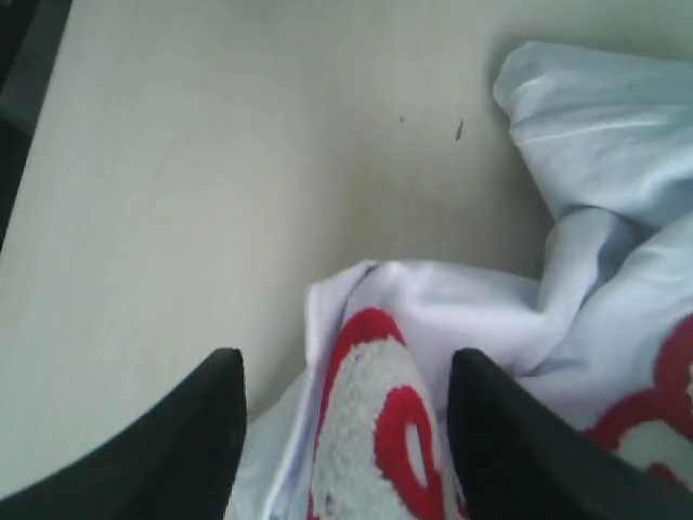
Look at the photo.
the surface at (379, 120) observed depth: 0.285 m
distance from camera to the surface at (237, 237): 0.251 m
depth separation the surface at (304, 221) to the surface at (287, 33): 0.041 m
